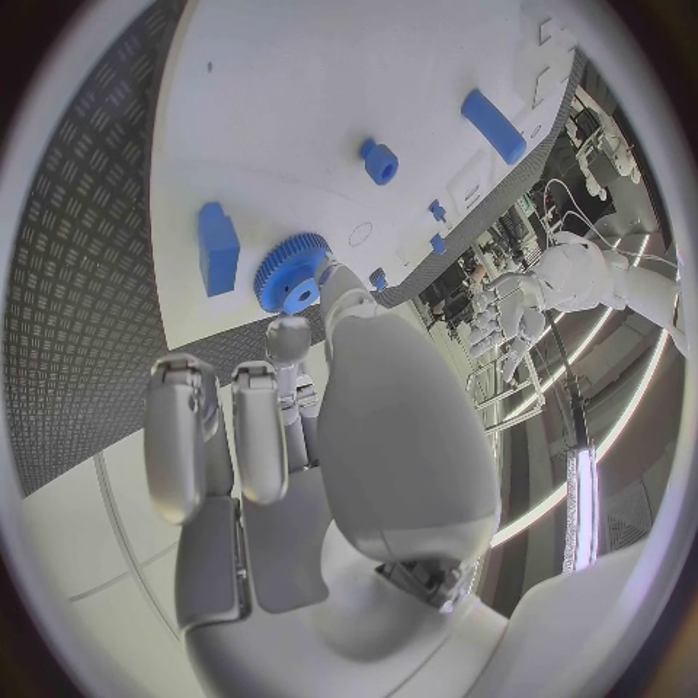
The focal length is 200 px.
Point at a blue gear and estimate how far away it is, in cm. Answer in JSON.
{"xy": [284, 279], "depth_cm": 11.1}
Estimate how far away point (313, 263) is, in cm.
11.7
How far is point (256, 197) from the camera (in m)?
0.07
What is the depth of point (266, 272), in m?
0.10
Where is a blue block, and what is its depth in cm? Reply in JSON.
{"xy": [218, 246], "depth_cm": 5.3}
